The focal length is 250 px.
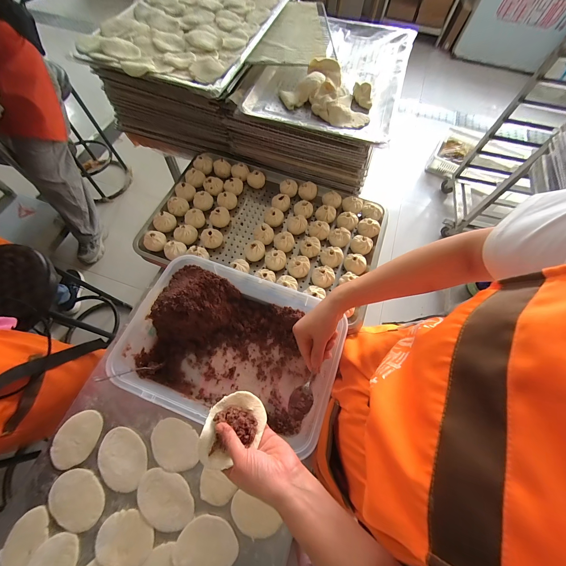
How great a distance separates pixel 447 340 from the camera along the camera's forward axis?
224 mm

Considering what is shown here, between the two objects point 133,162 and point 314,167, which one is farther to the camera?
point 133,162

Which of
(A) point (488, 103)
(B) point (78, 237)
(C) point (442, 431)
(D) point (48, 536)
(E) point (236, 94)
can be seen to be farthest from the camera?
(A) point (488, 103)

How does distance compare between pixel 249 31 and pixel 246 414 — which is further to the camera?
pixel 249 31

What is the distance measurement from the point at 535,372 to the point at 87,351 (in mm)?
799

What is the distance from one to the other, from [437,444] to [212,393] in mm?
450

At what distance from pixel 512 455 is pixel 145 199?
183.3cm

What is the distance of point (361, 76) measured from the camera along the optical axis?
28.39 inches

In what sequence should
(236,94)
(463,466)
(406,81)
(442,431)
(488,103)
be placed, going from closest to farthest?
1. (463,466)
2. (442,431)
3. (236,94)
4. (406,81)
5. (488,103)

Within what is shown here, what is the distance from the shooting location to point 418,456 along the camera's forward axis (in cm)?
19.4

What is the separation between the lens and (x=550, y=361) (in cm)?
15.4

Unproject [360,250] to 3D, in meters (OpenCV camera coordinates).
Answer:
(0.192, -0.080, 0.631)

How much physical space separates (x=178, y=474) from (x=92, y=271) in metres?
1.234

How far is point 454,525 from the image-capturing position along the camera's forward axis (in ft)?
0.521

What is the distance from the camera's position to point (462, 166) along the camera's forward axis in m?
1.589

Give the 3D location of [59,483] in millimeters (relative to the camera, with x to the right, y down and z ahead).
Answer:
(-397, 356, 451)

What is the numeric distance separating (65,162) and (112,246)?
45.8cm

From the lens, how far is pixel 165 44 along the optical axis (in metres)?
0.614

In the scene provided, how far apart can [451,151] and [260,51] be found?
1644 millimetres

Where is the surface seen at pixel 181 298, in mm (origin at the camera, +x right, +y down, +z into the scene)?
(-202, 31, 503)

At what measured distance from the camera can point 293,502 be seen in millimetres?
273

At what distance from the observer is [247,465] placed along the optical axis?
0.971ft
